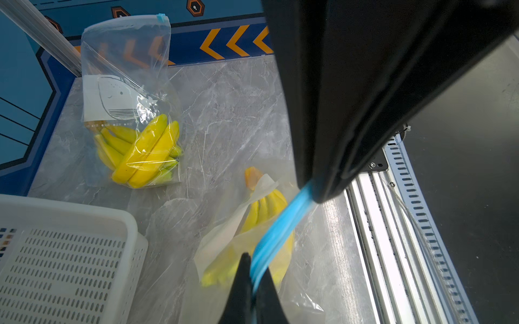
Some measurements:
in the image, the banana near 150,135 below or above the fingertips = above
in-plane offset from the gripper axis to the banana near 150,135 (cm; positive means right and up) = (-19.9, -3.3)
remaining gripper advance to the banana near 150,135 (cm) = 27.0
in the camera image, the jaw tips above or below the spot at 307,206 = below
